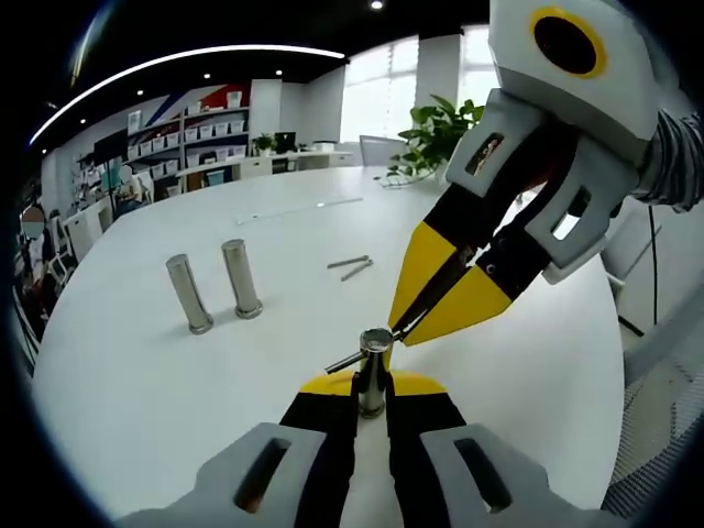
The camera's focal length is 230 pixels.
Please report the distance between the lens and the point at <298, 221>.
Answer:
The distance from the camera to the point at <298, 221> is 387 millimetres.
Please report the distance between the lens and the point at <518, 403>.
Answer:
The distance from the camera to the point at <518, 403> is 117 millimetres.
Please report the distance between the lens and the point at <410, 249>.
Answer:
The distance from the camera to the point at <410, 249> is 98 millimetres.
